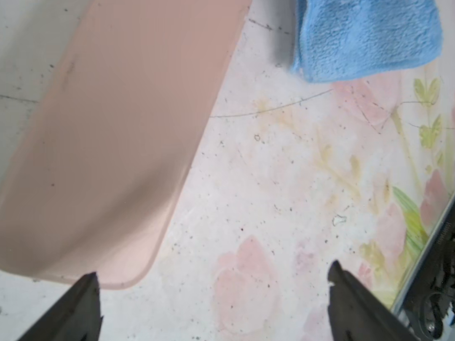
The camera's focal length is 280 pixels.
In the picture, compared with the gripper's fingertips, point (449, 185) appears higher.
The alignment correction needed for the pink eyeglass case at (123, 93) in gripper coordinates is 40 mm left and 47 mm up.
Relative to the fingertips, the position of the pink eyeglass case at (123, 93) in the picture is higher.
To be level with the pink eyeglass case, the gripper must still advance 52 mm.
